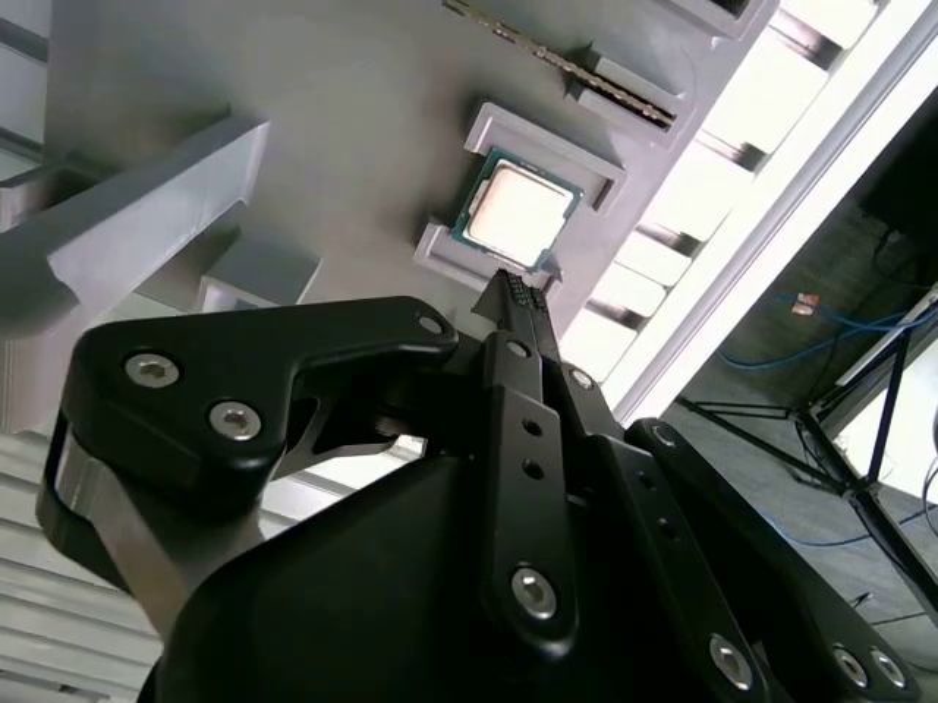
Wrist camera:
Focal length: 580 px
Looking at the picture, what's the actual width of the cpu @ column 515, row 213? Measure in millimeters.
=> 36
How far away from the viewer does the cpu @ column 515, row 213 sit? Measure in millimeters.
=> 213
